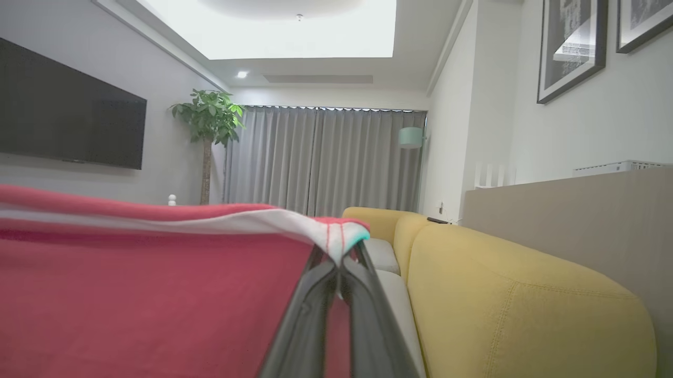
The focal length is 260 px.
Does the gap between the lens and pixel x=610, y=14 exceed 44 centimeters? Yes
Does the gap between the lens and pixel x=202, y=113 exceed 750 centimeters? No
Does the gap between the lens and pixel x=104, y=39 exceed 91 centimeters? Yes
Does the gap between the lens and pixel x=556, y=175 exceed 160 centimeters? No
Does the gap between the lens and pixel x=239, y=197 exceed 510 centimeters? No
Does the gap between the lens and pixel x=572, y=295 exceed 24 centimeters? Yes
